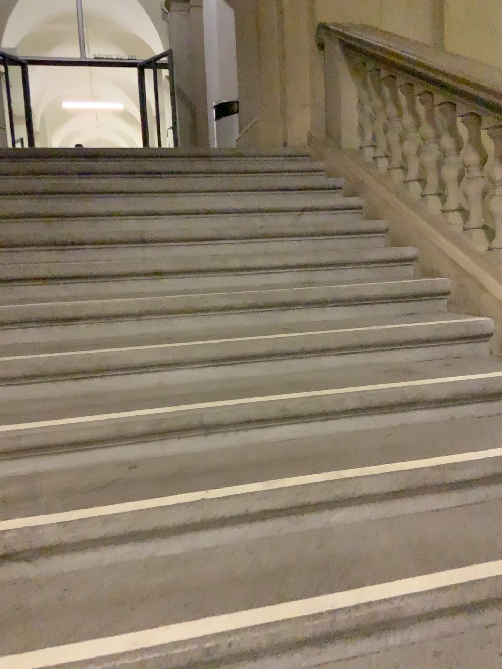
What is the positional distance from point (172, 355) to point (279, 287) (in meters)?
0.71

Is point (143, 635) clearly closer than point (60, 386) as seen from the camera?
Yes

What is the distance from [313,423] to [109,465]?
2.24 feet

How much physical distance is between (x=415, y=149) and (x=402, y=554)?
7.81 ft

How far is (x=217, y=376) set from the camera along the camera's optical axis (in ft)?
6.71

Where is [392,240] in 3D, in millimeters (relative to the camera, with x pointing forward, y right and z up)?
(3111, 795, 485)

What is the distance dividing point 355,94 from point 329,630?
135 inches

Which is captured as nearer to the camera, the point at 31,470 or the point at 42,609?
the point at 42,609

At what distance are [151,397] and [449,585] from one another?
1087 mm

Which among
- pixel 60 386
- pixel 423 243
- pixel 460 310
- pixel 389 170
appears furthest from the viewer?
pixel 389 170

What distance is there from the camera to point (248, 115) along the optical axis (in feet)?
14.7

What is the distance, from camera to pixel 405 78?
311cm

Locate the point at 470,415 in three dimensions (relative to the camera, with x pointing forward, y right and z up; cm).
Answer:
(199, 79, -32)

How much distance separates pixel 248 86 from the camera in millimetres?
4469

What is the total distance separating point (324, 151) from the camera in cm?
403

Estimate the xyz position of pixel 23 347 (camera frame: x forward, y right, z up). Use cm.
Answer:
(212, -86, -8)

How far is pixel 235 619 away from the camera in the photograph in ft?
4.00

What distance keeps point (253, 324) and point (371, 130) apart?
1.98m

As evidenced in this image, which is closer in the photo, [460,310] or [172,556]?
[172,556]

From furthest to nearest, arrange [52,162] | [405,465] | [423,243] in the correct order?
[52,162]
[423,243]
[405,465]

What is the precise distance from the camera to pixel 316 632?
4.15 ft

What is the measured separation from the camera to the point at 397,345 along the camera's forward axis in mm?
2346

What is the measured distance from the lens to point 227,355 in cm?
215
